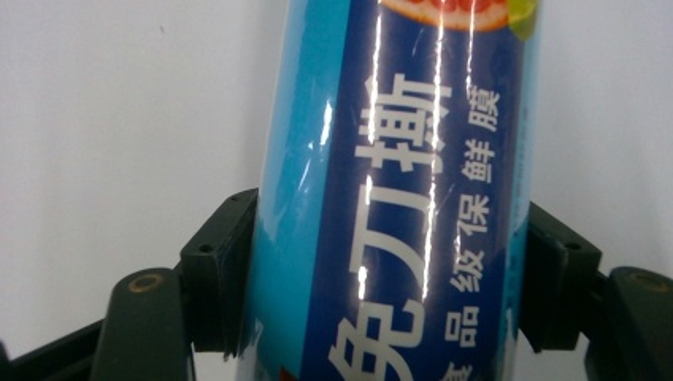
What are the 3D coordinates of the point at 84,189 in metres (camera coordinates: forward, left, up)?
(0.121, 0.089, 0.000)

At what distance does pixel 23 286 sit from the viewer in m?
0.121

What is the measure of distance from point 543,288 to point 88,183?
142 mm

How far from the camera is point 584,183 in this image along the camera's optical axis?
108 mm

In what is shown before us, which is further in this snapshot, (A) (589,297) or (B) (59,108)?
(B) (59,108)

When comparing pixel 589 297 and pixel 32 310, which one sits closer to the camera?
pixel 589 297

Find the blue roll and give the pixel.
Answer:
(397, 197)

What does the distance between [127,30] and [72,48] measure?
0.075ft

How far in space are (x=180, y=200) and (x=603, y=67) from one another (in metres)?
0.145

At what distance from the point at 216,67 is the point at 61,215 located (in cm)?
7.6

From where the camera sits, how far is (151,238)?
116mm

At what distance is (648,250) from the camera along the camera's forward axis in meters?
0.106

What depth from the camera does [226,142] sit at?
0.380 ft

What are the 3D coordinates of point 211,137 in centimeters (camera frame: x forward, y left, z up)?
(11.6, 4.2, 1.8)

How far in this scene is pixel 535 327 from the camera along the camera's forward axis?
0.074 meters

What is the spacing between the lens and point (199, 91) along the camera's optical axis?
0.119 metres

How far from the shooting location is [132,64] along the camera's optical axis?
12.3 centimetres
